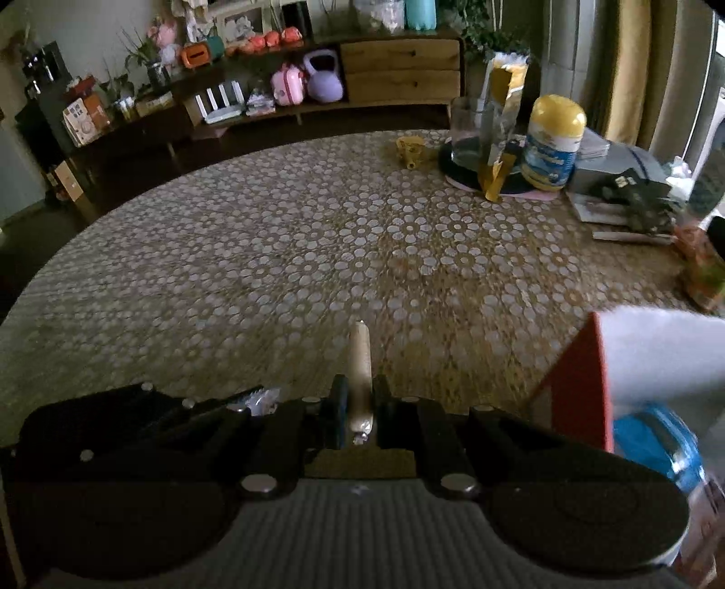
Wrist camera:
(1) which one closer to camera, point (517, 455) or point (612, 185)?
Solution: point (517, 455)
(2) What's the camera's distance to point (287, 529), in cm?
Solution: 4.4 cm
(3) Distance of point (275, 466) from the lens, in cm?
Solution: 6.0 cm
